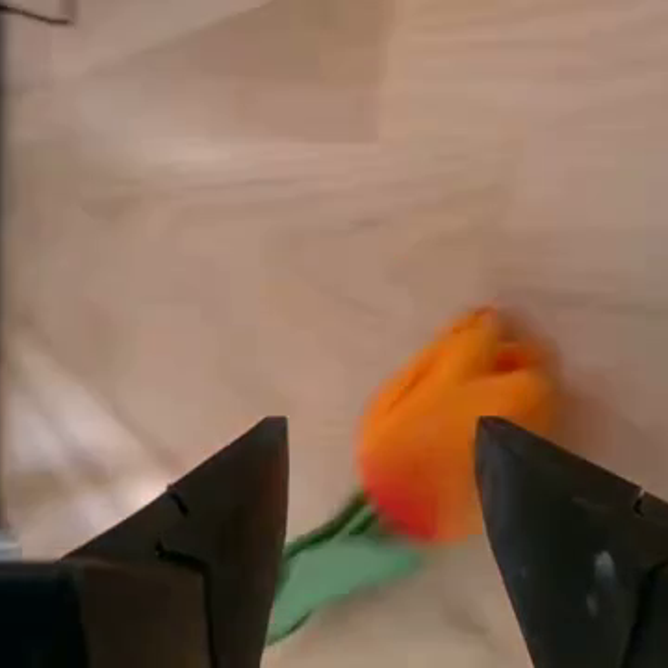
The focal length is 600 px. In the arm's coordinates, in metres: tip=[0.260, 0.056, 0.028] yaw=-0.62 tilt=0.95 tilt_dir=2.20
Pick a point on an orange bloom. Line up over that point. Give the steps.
Orange bloom: at (446, 425)
Going straight down, the gripper lands at: (423, 431)
Offset right in the picture ≈ 0.002 m
Offset up in the picture ≈ 0.000 m
Picture right, in the arm's axes = (cos(yaw), sin(yaw)) = (cos(-0.62), sin(-0.62)) = (0.814, -0.581)
Picture up, in the arm's axes = (-sin(yaw), cos(yaw)) = (0.581, 0.814)
Move = offset right × picture right + offset up × picture up = 0.002 × (0.814, -0.581) + 0.000 × (0.581, 0.814) = (0.002, -0.001) m
Goal = tip + move = (0.260, 0.056) + (0.002, -0.001) = (0.262, 0.055) m
Length of the move = √(0.002² + (-0.001)²) = 0.002 m
Lined up already (within 0.02 m)? 0.002 < 0.02, so yes
